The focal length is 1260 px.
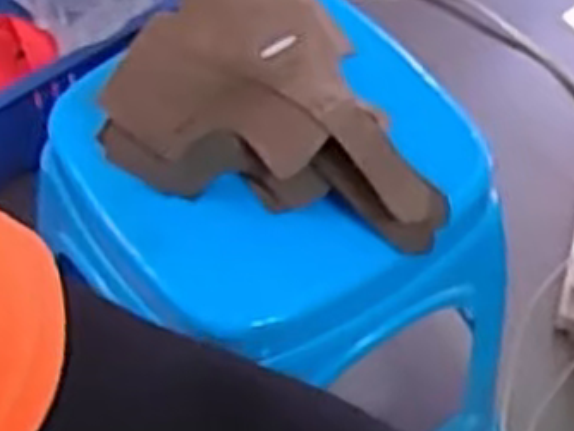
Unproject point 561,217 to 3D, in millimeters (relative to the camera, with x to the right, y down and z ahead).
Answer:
(378, 2, 1747)

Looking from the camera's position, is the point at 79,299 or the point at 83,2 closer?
the point at 79,299

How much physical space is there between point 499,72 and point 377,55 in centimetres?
81.0

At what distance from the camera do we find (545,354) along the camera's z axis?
1442 mm

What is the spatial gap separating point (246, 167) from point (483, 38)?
99.0cm

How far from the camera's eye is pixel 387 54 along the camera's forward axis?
3.318 ft

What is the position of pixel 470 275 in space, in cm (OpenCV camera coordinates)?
(14.3, 4.7, 99.1)

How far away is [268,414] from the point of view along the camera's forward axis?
20.28 inches

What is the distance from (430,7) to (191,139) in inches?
39.87

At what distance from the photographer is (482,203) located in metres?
0.970

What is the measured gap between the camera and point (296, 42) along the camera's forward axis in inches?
34.18

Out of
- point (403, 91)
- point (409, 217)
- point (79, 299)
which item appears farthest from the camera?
point (403, 91)

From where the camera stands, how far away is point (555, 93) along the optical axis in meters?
1.746

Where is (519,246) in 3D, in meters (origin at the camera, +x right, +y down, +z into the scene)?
(0.323, 0.043, 1.759)

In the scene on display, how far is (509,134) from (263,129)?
3.193ft

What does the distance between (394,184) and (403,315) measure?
0.160 metres

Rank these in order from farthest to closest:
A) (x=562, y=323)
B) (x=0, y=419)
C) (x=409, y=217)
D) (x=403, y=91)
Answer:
(x=562, y=323) → (x=403, y=91) → (x=409, y=217) → (x=0, y=419)

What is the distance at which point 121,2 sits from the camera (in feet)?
5.443

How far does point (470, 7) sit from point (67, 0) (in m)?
0.581

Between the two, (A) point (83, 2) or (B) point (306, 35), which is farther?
(A) point (83, 2)

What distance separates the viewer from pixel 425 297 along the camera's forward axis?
0.963 metres

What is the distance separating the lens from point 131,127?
89.1 cm
